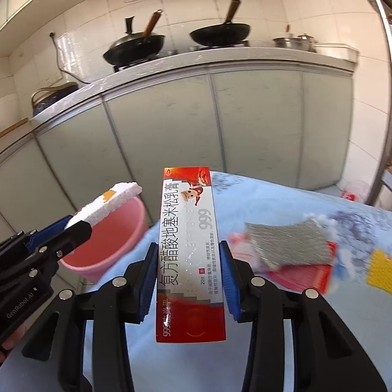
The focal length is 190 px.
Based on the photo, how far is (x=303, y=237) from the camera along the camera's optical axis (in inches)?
8.86

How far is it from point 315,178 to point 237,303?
1.049 meters

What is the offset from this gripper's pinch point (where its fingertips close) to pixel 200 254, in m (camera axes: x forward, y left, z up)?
(-0.016, -0.007, 0.002)

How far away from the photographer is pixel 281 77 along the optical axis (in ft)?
1.841

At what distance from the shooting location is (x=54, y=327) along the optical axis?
1.66 inches

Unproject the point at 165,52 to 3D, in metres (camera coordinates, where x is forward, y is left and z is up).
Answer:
(0.880, 0.174, 0.875)

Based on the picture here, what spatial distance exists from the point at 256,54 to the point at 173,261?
2.330ft

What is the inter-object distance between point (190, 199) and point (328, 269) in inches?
8.48

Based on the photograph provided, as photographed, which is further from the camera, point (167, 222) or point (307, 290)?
point (167, 222)

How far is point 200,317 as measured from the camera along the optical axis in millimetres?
89

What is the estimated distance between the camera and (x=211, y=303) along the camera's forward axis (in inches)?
3.72

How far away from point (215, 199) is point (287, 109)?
0.578m

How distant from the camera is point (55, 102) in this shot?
23.76 inches

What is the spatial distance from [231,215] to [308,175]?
30.76 inches

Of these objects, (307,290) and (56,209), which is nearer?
(307,290)

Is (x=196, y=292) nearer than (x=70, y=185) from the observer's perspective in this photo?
Yes

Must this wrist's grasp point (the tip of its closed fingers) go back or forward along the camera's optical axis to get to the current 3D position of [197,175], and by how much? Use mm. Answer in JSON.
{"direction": "forward", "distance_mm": 23}

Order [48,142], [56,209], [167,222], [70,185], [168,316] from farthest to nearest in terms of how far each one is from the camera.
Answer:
[70,185], [56,209], [48,142], [167,222], [168,316]

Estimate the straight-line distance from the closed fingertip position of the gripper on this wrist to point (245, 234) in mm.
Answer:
129

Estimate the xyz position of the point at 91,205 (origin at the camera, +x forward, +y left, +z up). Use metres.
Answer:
(0.156, 0.098, -0.009)

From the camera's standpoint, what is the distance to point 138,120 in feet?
2.043

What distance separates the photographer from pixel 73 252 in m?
0.349

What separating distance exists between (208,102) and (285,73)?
34.4 centimetres

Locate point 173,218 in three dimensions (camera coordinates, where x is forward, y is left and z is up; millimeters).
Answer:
(127, 16, -15)

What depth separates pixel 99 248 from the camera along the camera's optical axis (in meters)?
0.443

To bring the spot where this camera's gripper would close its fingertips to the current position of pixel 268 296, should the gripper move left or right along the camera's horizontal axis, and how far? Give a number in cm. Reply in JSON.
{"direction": "right", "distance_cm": 3.5}

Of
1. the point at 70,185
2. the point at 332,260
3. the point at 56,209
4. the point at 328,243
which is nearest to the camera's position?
the point at 332,260
